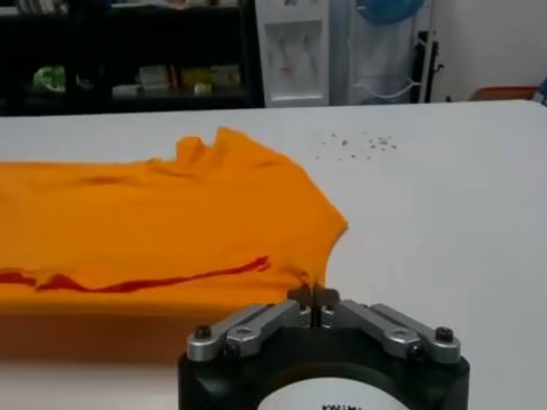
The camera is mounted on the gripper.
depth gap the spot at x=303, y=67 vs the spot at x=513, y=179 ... 121.2 centimeters
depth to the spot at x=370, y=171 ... 44.9 centimeters
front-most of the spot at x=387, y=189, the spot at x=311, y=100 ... The spot at x=387, y=189
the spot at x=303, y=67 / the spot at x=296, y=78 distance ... 5.8 centimeters
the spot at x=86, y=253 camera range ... 35.8 centimeters
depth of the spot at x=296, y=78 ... 165.0 centimeters
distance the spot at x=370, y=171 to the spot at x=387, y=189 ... 4.7 centimeters
